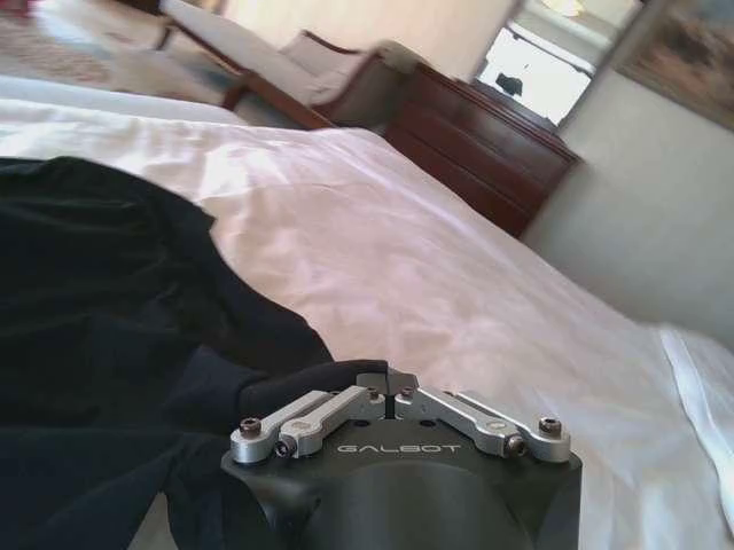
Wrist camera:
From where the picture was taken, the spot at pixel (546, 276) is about 115.0 centimeters away.
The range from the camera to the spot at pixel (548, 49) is 283.4 centimeters.
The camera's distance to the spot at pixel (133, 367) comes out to 33.1 centimeters.
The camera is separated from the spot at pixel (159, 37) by 344.5 centimeters.
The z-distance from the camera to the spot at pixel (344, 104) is 285.5 centimeters.
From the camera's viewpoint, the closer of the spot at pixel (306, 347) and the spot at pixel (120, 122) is the spot at pixel (306, 347).
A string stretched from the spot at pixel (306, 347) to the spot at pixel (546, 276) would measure 88.2 centimeters.
